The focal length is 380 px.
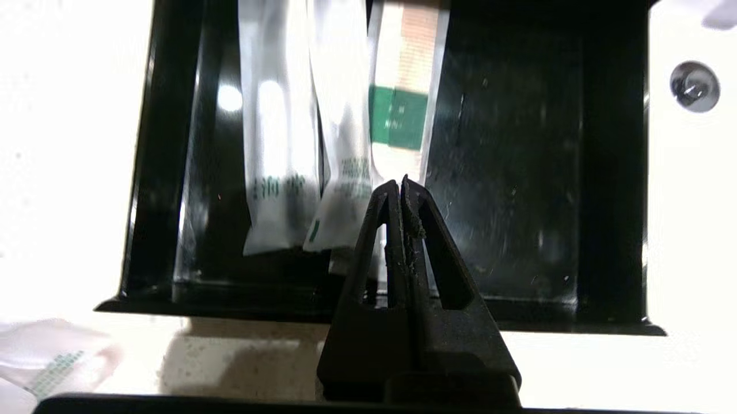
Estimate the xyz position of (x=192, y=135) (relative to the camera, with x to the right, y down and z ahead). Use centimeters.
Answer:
(-9.8, -4.2, 20.8)

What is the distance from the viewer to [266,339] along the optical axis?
19.0 cm

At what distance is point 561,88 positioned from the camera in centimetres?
23.5

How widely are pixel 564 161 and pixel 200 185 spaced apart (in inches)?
8.42

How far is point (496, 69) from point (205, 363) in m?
0.23

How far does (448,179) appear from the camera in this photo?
0.720ft

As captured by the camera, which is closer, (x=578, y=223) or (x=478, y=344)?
(x=478, y=344)

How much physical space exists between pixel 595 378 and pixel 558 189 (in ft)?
0.35

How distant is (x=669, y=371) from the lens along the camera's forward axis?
208 millimetres

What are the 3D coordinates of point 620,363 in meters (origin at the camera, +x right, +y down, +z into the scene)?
(0.141, 0.085, 0.209)

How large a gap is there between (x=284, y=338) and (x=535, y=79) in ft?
0.70

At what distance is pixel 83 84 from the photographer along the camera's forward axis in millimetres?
185

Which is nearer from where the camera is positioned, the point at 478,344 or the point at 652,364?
the point at 478,344

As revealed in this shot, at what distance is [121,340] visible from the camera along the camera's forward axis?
0.597 feet

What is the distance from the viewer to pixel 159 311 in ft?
0.59

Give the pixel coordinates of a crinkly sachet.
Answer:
[52, 356]

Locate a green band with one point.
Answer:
(401, 115)

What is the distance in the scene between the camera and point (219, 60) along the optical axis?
0.21 meters
